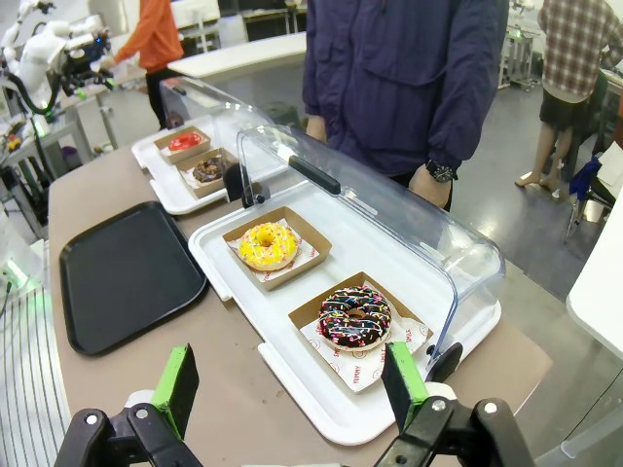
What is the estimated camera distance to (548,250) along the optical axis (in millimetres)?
1633

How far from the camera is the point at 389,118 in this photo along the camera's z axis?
693mm

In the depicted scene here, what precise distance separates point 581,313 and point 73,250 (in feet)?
3.163

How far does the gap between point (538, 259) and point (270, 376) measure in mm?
1720

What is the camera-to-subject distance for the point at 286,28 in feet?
12.809

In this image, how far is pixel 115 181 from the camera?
0.833 meters

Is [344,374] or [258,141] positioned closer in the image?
[344,374]

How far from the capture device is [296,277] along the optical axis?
21.22 inches

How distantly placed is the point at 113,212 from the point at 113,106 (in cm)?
362.2

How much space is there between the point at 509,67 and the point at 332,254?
4.356 meters

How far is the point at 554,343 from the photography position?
1.207 metres

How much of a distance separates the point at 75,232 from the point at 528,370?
2.966 ft

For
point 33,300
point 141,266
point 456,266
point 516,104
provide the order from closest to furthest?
point 456,266 < point 141,266 < point 33,300 < point 516,104

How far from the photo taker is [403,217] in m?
0.354

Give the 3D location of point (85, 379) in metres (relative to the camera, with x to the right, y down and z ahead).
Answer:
(-0.333, 0.205, 0.413)

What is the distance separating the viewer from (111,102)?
11.676 ft

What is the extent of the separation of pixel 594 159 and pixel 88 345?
2.283 m

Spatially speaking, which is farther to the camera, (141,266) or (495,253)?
(141,266)

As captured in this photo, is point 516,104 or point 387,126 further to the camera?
point 516,104

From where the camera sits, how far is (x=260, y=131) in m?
0.516

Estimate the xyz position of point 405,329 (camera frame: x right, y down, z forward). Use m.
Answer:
(0.118, 0.112, 0.426)

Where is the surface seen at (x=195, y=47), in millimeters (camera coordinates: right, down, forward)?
(-1352, -2243, 3495)

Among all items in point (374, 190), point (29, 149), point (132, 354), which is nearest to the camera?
point (374, 190)
